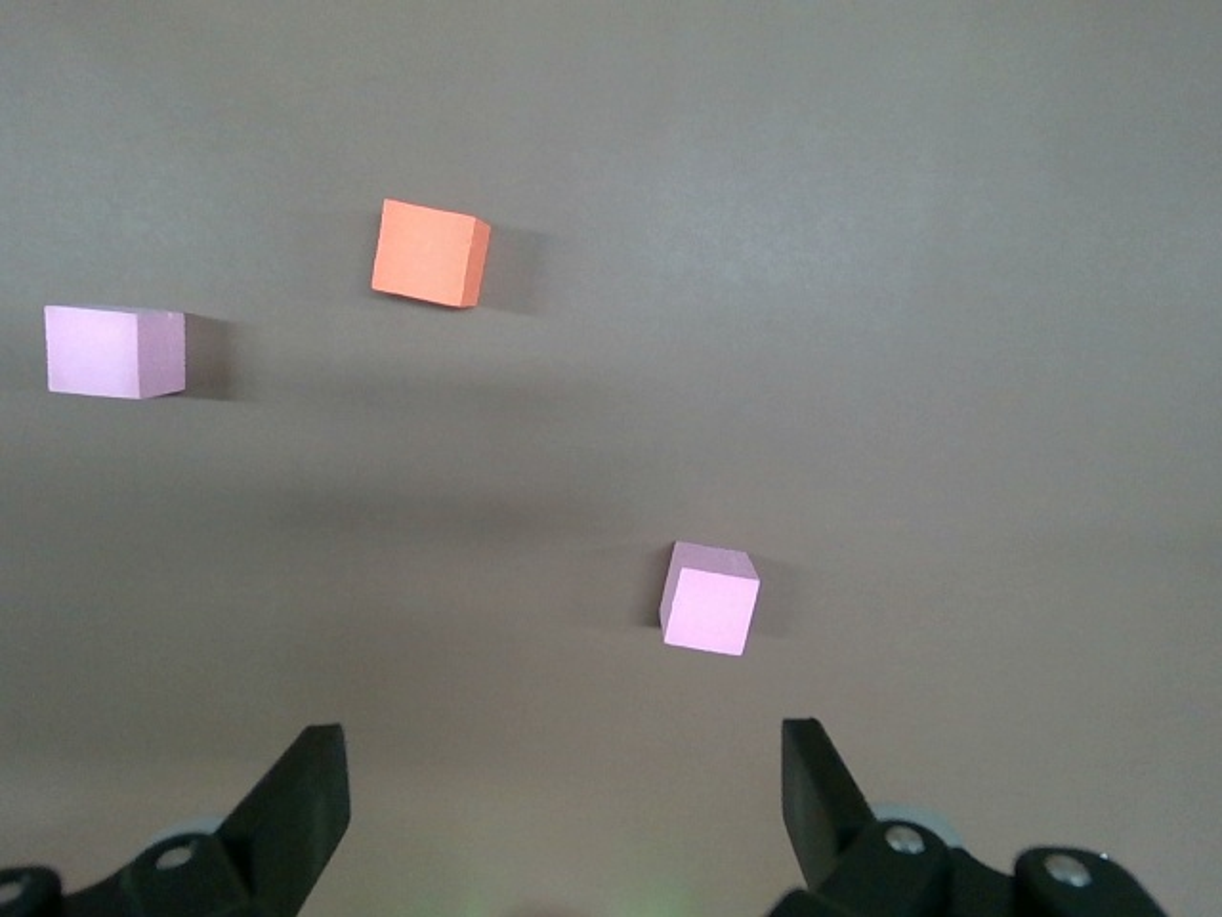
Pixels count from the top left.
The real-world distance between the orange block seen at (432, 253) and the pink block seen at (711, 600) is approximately 31.2 centimetres.
